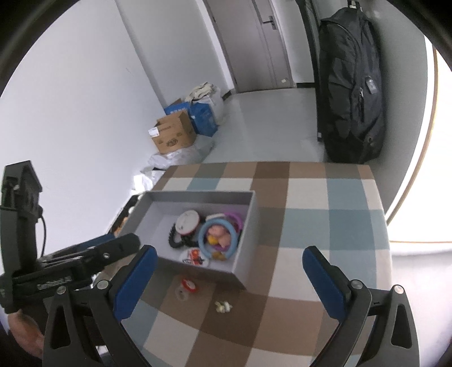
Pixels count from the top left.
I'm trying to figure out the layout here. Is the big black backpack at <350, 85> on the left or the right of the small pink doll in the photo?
Right
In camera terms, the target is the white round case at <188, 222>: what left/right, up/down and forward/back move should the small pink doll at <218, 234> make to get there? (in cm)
4.5 centimeters to the left, 0.9 centimeters up and 2.9 centimeters forward
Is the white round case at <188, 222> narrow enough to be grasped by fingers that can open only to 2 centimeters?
Nope
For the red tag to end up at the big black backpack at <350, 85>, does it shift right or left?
Right
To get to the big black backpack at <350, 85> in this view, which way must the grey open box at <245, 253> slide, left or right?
Right
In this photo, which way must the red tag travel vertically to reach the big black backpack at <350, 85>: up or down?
Up
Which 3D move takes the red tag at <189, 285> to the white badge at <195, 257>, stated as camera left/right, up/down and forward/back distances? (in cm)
0.3 centimeters to the right, 2.7 centimeters up and 3.0 centimeters forward
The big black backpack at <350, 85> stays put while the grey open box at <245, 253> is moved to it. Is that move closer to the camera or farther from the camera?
Farther
